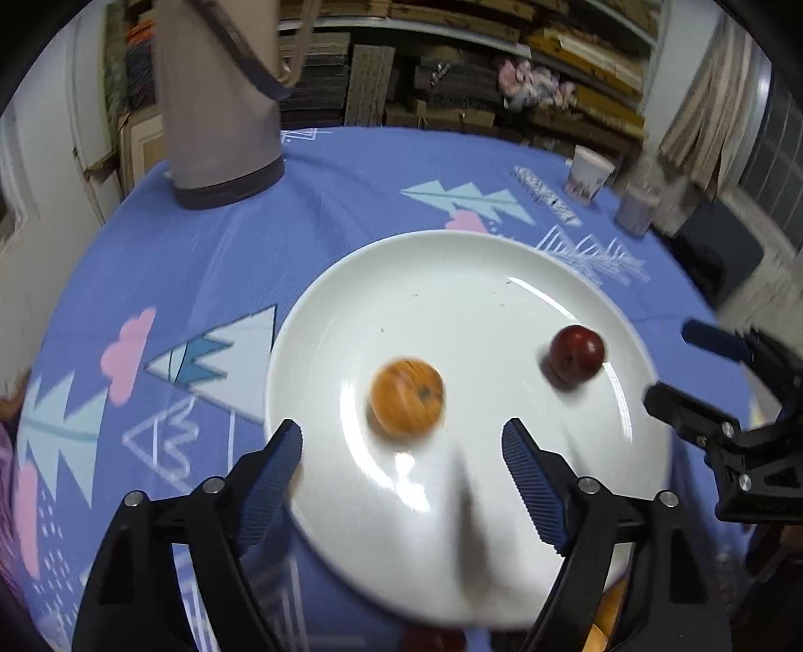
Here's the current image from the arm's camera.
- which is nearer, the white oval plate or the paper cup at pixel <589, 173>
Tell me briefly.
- the white oval plate
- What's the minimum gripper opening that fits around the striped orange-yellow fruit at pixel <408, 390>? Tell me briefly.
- roughly 4 cm
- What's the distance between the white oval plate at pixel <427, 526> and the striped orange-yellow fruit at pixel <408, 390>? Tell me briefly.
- Around 7 cm, point to point.
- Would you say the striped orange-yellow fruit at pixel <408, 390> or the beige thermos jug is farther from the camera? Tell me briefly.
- Probably the beige thermos jug.
